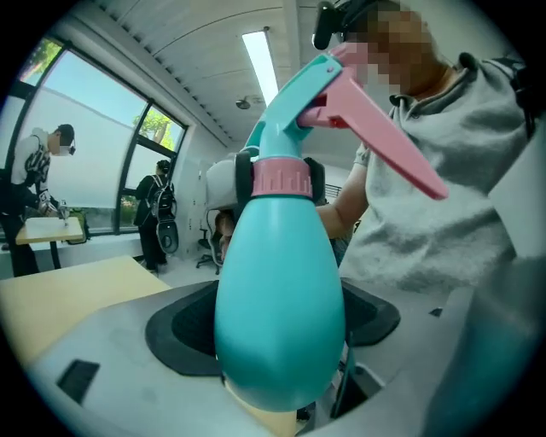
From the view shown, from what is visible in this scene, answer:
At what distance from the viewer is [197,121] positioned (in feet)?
6.602

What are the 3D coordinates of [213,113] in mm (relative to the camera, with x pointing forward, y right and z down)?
(2066, -1265, -2122)

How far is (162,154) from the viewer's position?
1798 mm

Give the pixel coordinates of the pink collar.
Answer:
(281, 177)

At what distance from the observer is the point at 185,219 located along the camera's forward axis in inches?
80.69

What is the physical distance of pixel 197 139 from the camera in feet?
7.242

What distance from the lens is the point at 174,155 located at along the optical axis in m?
2.040

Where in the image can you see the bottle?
(277, 299)

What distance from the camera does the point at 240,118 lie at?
2181 millimetres

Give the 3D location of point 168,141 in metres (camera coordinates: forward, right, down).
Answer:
(1.846, -2.069, -1.476)

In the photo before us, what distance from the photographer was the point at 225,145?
10.188ft

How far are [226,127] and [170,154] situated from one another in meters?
1.401

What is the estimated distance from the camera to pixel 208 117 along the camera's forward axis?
2.134m
